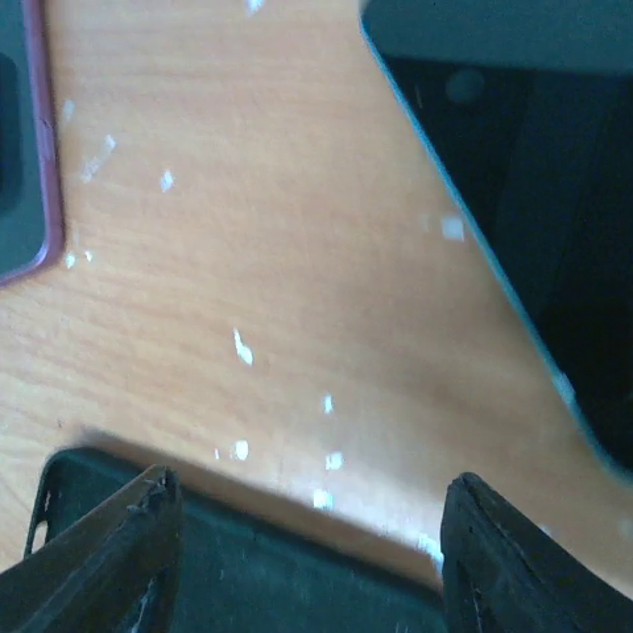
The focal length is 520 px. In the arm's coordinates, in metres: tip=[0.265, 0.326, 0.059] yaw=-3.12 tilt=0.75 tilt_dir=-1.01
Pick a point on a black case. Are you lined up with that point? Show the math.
Black case: pixel (243, 561)
Going straight down, the gripper lands at: (395, 456)
Gap right in the picture ≈ -0.047 m
Gap up in the picture ≈ -0.032 m
Picture right, in the arm's axes = (cos(yaw), sin(yaw)) = (cos(-3.12), sin(-3.12)) = (-1.000, -0.022)
Picture up, in the arm's axes = (-sin(yaw), cos(yaw)) = (0.022, -1.000)
Move = gap right * picture right + gap up * picture up = -0.047 * (-1.000, -0.022) + (-0.032) * (0.022, -1.000) = (0.046, 0.033) m
New position = tip + move = (0.265, 0.326) + (0.046, 0.033) = (0.311, 0.359) m
Length of the move = sqrt(0.046^2 + 0.033^2) = 0.057 m
Lined up (within 0.02 m)? 0.057 >= 0.02, so no
